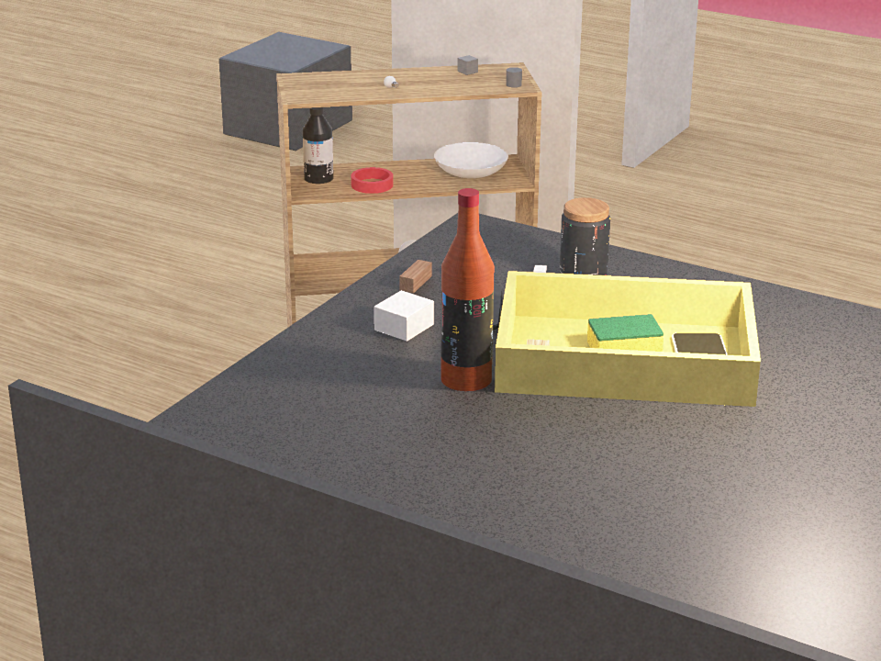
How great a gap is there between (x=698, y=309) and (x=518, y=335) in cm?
28.8

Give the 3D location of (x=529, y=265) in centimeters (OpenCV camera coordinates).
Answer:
(15.2, -11.0, 286.6)

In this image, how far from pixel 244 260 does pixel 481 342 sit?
2.540m

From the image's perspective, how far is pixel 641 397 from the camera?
245.5cm

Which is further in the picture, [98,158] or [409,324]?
[98,158]

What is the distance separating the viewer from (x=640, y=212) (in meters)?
5.220

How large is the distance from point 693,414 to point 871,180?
326.7 cm

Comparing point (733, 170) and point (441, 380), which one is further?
point (733, 170)

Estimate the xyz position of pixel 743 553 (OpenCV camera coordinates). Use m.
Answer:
(0.381, 0.280, 2.115)

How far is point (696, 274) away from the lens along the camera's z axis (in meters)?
2.839

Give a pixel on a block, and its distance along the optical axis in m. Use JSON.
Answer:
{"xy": [415, 276], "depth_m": 2.766}

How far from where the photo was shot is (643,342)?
2554 millimetres

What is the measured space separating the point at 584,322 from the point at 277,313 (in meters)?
2.039

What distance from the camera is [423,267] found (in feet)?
9.179

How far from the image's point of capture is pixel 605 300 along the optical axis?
266.2 centimetres

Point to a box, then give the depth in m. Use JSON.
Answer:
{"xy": [404, 315], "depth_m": 2.604}

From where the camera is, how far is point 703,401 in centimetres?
244.7

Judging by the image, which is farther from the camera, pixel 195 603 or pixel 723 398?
pixel 723 398

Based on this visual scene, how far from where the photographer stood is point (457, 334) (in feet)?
8.001
